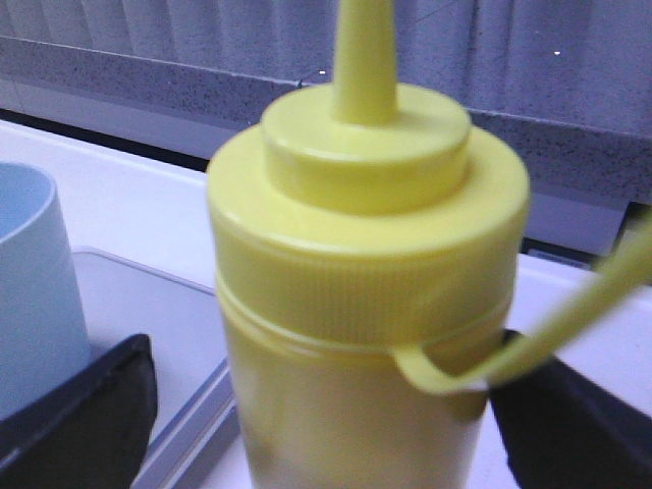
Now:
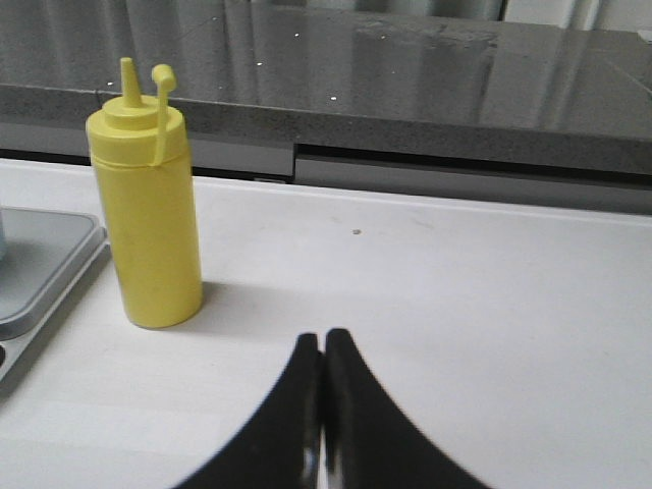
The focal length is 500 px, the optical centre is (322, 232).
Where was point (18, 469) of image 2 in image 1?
out of view
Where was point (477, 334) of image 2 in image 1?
out of view
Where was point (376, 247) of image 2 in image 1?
out of view
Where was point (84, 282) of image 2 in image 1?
[208, 444]
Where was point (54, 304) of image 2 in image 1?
out of view
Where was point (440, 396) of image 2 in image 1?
out of view
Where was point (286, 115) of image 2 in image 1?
[641, 148]
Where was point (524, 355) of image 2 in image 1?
out of view
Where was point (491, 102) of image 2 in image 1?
out of view
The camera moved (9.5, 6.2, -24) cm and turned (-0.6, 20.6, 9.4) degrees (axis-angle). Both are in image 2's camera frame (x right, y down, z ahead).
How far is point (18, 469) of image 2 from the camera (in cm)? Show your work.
In image 1: out of view, so can't triangulate
Estimated depth ≈ 29.6 cm
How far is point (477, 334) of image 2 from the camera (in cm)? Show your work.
In image 1: out of view, so can't triangulate
Estimated depth ≈ 40.9 cm
